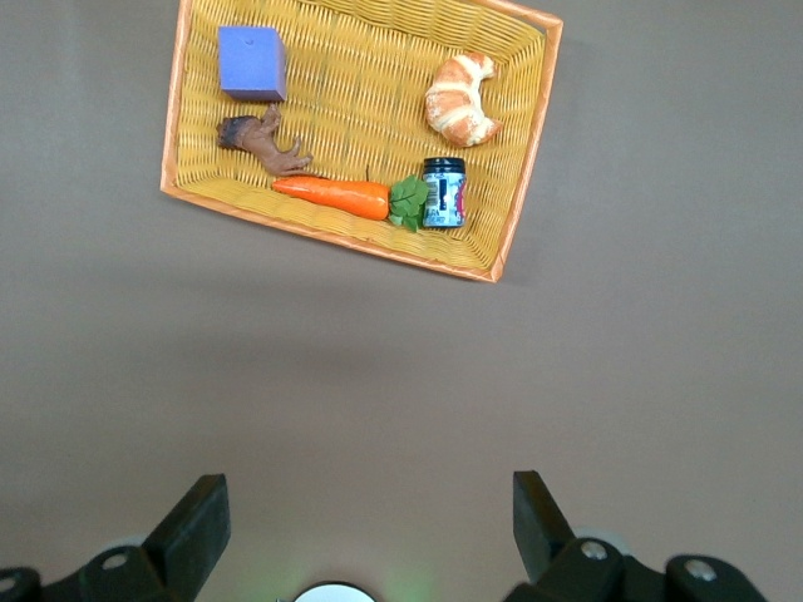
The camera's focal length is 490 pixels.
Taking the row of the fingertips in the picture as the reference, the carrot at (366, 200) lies above it.
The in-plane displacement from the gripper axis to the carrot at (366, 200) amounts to 3cm left and 13cm up.
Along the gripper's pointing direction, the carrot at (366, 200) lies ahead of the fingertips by 42cm.
